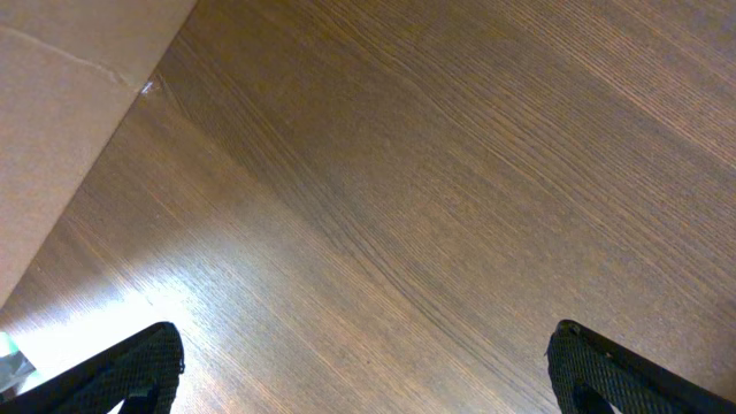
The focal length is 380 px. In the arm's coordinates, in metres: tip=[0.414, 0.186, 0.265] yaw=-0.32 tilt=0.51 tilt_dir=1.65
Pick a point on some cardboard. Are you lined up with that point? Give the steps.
Cardboard: pixel (83, 46)
Spot straight below the gripper: (429, 245)
Gap right in the picture: about -0.330 m
Gap up in the picture: about 0.193 m
Picture right, in the arm's axes = (cos(yaw), sin(yaw)) = (cos(-0.32), sin(-0.32)) = (0.949, -0.315)
Picture up, in the arm's axes = (-sin(yaw), cos(yaw)) = (0.315, 0.949)
Move = gap right * picture right + gap up * picture up = -0.330 * (0.949, -0.315) + 0.193 * (0.315, 0.949) = (-0.252, 0.287) m
New position = tip + move = (0.414, 0.186) + (-0.252, 0.287) = (0.162, 0.473) m
Length of the move = sqrt((-0.252)^2 + 0.287^2) = 0.382 m
Lined up (within 0.02 m)? 0.382 >= 0.02, so no
